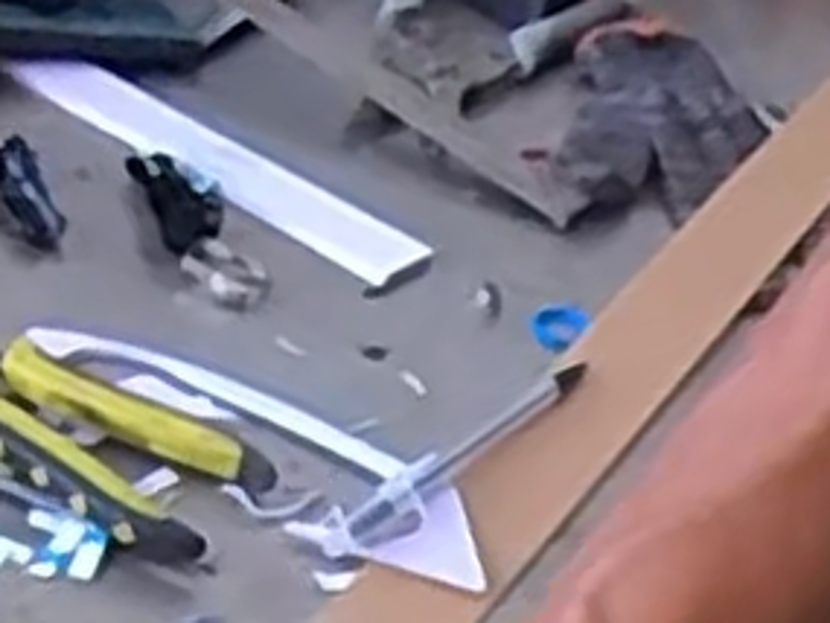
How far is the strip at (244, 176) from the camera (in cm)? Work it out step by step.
Opposite edges: (24, 62), (410, 271)
Actual span ≈ 17.5 cm
Span in the image = √((410 - 24)² + (271 - 62)²) = 439 px
Focal length ≈ 1930 px
Distance from the camera = focal length · actual span / span in the image = 1930 · 17.5 / 439 = 76.9 cm
